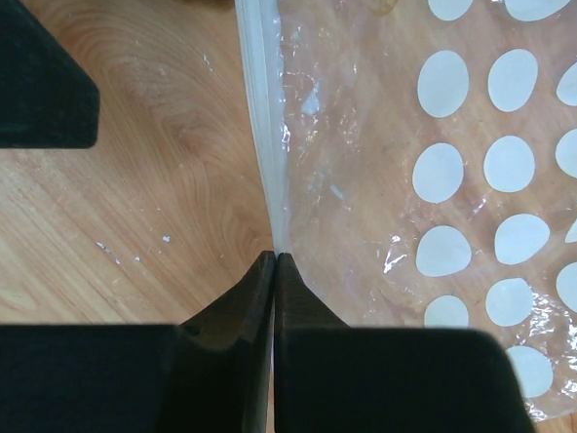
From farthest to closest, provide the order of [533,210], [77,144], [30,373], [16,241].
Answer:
[533,210] → [16,241] → [77,144] → [30,373]

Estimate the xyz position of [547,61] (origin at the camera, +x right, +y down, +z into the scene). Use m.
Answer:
(0.127, -0.076, 0.182)

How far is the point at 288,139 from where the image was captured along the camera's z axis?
0.165 metres

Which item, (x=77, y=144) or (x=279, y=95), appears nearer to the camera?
(x=77, y=144)

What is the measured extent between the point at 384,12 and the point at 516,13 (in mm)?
66

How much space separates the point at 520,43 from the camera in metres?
0.178

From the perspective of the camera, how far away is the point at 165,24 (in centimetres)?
14.8

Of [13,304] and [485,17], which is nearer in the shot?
[13,304]

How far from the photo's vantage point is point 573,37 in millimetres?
181

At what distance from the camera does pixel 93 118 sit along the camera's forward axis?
73mm

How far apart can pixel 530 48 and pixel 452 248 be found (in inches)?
4.08

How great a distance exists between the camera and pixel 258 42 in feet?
0.510

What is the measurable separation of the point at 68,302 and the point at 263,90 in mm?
120

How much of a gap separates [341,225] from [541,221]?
4.39 inches

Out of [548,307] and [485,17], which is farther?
[548,307]

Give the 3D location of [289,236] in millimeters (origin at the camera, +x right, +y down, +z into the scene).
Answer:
(1, 9, 173)

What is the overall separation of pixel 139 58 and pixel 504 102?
0.552 ft

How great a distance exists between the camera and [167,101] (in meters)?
0.153

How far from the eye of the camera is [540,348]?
0.691ft

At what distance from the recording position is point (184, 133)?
0.512 feet

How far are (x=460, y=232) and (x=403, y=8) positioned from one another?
0.362 feet

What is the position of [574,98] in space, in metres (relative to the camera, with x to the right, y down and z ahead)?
(0.145, -0.059, 0.187)

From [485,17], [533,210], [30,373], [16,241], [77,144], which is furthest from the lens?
[533,210]
